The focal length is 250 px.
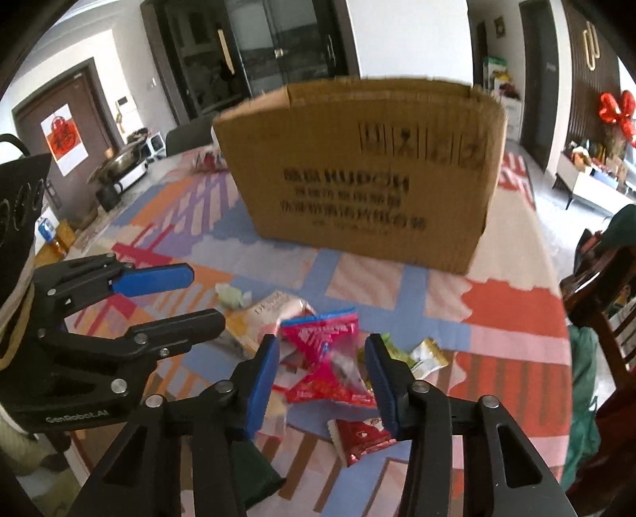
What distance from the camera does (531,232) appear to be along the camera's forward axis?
21.0 centimetres

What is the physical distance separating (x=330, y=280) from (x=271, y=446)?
0.483ft

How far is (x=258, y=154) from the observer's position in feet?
0.594

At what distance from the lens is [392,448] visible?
12.2 cm

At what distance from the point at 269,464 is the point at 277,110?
238mm

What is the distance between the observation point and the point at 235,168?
20.4 centimetres

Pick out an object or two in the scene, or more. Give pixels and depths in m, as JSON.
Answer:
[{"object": "small cooker", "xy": [123, 167], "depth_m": 0.643}, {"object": "red packet", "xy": [362, 436], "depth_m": 0.118}, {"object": "red-pink packet", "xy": [326, 358], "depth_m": 0.144}]

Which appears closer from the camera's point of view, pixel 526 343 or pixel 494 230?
pixel 526 343

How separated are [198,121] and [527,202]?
3.677 ft

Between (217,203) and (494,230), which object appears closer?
(494,230)

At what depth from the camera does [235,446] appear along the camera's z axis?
12.7 centimetres

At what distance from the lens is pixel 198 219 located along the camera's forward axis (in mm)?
352

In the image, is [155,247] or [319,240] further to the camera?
[155,247]

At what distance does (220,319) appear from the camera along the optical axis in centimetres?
11.9

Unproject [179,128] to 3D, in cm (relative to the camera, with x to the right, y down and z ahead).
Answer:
(-64.3, -65.7, 82.6)

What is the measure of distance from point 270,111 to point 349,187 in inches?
3.26

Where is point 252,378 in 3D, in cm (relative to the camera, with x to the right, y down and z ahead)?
(-2.6, 3.9, 8.3)

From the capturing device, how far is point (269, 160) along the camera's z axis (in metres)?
0.182
